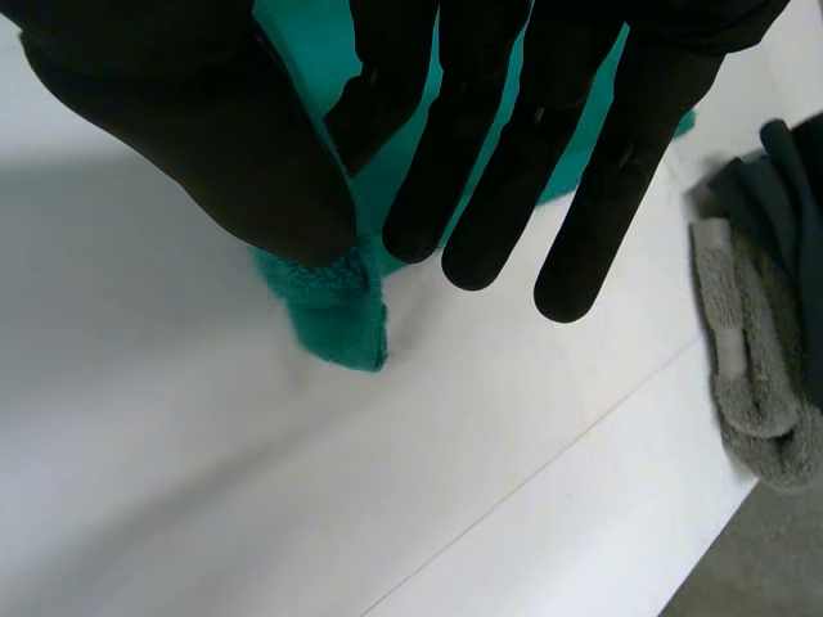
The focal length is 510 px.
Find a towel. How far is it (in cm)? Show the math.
Position in the image: (773, 427)
Opposite edges: (726, 220), (787, 489)
Apparent span = √((787 − 726)² + (489 − 220)²) = 276 px
Physical span ≈ 18.6 cm
Depth = focal length × physical span / apparent span = 510 × 18.6 / 276 = 34.4 cm
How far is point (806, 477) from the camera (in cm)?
33.0
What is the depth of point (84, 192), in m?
0.158
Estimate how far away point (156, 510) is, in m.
0.162
